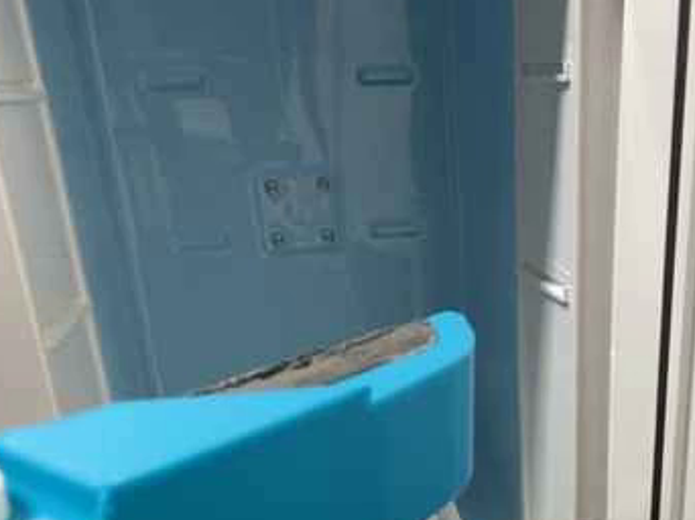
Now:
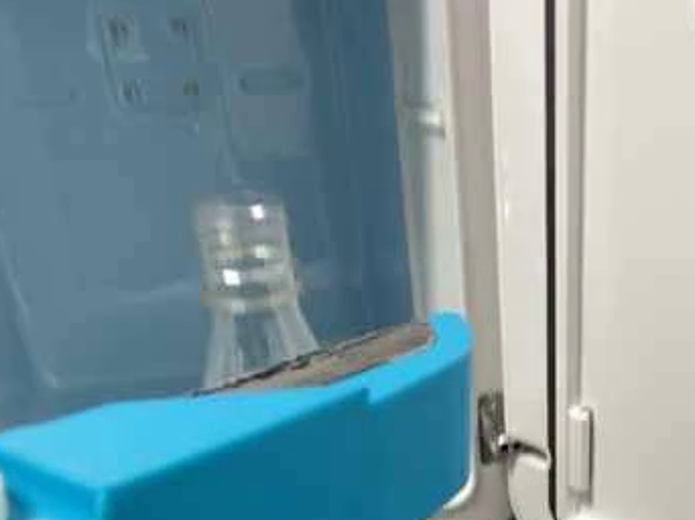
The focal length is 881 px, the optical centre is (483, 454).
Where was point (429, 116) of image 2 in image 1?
[553, 288]
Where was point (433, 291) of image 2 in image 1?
[543, 438]
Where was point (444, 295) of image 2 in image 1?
[554, 442]
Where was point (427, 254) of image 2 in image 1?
[539, 398]
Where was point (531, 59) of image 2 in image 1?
[651, 255]
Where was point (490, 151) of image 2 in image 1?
[608, 323]
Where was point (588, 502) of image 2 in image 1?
out of view
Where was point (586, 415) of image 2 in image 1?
out of view
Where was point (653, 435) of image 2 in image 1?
out of view
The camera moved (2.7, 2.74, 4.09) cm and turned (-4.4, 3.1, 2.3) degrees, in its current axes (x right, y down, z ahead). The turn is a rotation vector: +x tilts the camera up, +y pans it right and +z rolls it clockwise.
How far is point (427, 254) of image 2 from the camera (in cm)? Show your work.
Match in image 1: (539, 398)
Lens distortion: small
Corrected for the turn = (539, 398) rotated by (4.4, -3.1, -2.3) degrees = (488, 329)
Disparity in y = 329 - 254 = 75 px
Pixels from centre = 329 - 454 = -125 px
Depth = (focal length * move down - pixels from centre * move ahead) / disparity = (881 * 2.74 - (-125) * 4.09) / 75 = (2413.94 - (-511.25)) / 75 = 2925.19 / 75 = 39.0 cm
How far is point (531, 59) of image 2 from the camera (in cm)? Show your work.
Match in image 1: (651, 255)
Lens distortion: small
Corrected for the turn = (651, 255) rotated by (4.4, -3.1, -2.3) degrees = (595, 179)
Disparity in y = 179 - 59 = 120 px
Pixels from centre = 179 - 454 = -275 px
Depth = (focal length * move down - pixels from centre * move ahead) / disparity = (881 * 2.74 - (-275) * 4.09) / 120 = (2413.94 - (-1124.75)) / 120 = 3538.69 / 120 = 29.5 cm
